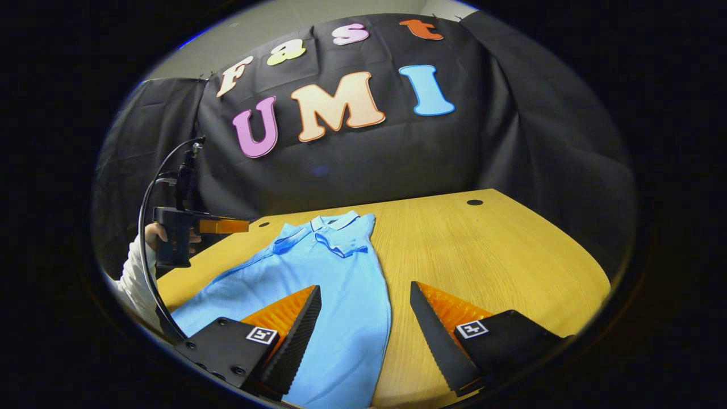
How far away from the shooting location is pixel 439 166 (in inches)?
25.06

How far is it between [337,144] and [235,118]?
0.600 m

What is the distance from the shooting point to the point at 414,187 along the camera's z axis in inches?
27.01

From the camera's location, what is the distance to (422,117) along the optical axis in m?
0.580

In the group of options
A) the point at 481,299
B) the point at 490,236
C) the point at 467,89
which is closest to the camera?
the point at 481,299

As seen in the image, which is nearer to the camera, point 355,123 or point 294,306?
point 294,306

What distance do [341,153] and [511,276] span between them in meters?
0.686

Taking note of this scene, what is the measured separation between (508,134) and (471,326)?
32.98 inches

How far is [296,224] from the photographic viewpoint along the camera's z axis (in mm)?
636

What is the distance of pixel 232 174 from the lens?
761mm

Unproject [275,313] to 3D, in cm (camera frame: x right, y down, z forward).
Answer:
(-5.6, 7.5, 8.9)

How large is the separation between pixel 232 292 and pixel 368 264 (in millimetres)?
282

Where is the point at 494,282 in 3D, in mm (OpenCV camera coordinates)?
(186, 117, 190)

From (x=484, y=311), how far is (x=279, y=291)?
304 millimetres

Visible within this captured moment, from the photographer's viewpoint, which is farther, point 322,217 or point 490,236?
point 322,217

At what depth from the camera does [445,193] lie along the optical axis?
2.224 feet

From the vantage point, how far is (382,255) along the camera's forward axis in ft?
1.121

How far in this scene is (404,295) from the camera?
0.222 m

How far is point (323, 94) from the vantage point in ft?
1.981

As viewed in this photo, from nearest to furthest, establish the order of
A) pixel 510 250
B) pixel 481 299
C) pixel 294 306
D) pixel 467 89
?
pixel 294 306 < pixel 481 299 < pixel 510 250 < pixel 467 89

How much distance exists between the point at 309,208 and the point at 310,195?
0.227 feet

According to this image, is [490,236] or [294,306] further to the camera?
[490,236]

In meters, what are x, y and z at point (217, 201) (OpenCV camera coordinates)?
(-0.842, -0.056, 0.799)
